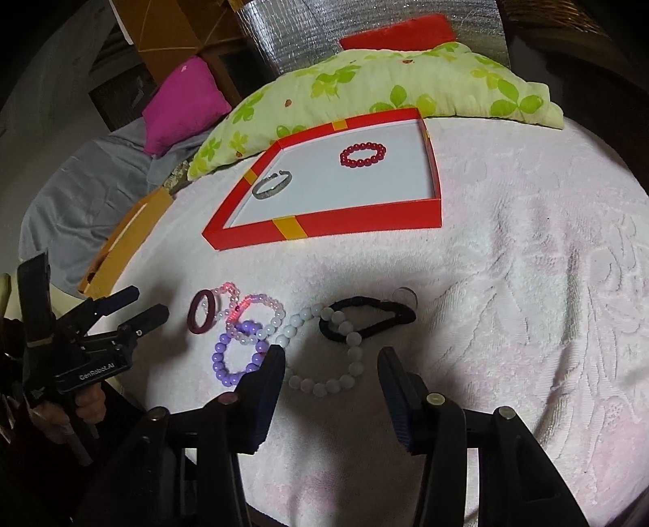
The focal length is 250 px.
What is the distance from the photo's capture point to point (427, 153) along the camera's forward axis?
0.26 metres

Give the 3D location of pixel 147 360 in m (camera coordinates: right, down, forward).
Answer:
(-0.222, 0.091, 0.236)

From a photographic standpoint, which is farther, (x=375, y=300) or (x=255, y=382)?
(x=375, y=300)

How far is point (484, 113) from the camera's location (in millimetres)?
286

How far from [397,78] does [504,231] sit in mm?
343

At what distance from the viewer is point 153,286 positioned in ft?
1.05

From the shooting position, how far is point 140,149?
0.65 meters

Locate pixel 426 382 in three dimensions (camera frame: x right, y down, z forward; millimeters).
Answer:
(57, 56, 130)

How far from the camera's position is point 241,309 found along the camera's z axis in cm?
21.2

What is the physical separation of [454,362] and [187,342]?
0.24 m

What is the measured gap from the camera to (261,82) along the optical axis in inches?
32.38

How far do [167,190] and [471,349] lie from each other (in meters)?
0.81

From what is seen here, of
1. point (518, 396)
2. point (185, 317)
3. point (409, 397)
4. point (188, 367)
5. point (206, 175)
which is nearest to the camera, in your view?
point (409, 397)

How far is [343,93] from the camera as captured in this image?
1.183ft

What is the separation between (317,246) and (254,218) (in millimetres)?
120

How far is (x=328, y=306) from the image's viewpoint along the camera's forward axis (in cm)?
18.2

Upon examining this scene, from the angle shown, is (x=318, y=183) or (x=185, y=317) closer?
(x=185, y=317)

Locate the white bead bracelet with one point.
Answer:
[325, 357]
